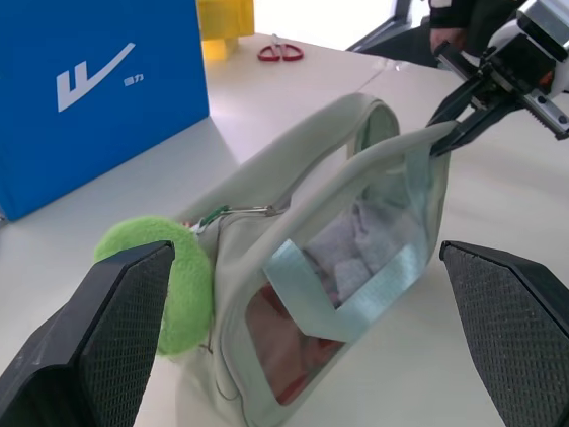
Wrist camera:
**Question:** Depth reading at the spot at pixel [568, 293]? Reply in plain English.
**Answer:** The z-distance from the camera to the spot at pixel [568, 293] is 2.8 inches.

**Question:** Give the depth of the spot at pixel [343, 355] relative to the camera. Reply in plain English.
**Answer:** The spot at pixel [343, 355] has a depth from the camera of 11.9 inches.

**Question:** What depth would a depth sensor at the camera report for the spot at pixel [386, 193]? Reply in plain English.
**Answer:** Measured from the camera, the spot at pixel [386, 193] is 12.1 inches away.

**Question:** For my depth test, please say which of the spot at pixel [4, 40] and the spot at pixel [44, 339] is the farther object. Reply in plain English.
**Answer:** Comparing how far the spot at pixel [4, 40] and the spot at pixel [44, 339] are from the camera, the farther is the spot at pixel [4, 40].

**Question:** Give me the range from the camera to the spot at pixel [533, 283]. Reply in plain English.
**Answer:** The spot at pixel [533, 283] is at a depth of 2.9 inches.

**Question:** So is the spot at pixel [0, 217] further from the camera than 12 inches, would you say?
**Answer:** yes

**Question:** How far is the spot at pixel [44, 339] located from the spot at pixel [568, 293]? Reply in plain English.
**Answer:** The 3D distance between the spot at pixel [44, 339] and the spot at pixel [568, 293] comes to 3.5 inches.

